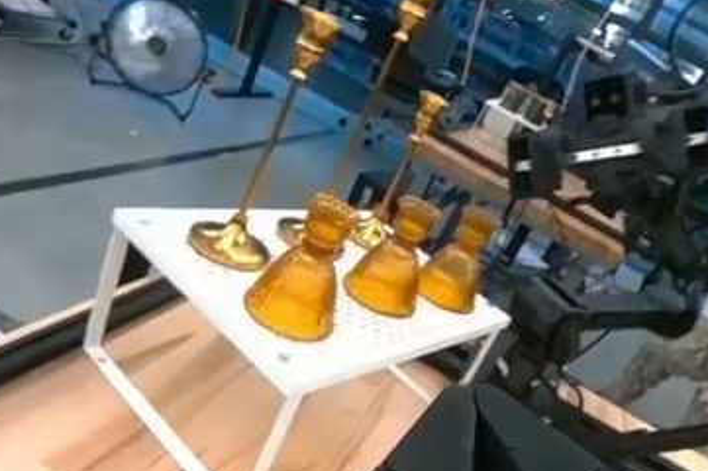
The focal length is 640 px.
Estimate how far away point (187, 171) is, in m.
3.158
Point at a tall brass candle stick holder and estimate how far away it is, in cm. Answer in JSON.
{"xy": [222, 242], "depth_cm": 51.5}
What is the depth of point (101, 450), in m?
0.479
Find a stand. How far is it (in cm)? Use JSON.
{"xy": [375, 342], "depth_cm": 50.8}
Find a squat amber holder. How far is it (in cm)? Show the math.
Pixel: (383, 279)
Edge pixels: (372, 308), (425, 203)
Span in the image = sqrt((425 - 372)^2 + (308 - 203)^2) = 118 px
Physical span ≈ 10.4 cm
Distance from the camera = focal length * physical span / span in the image = 640 * 10.4 / 118 = 56.4 cm
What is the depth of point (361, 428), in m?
0.653
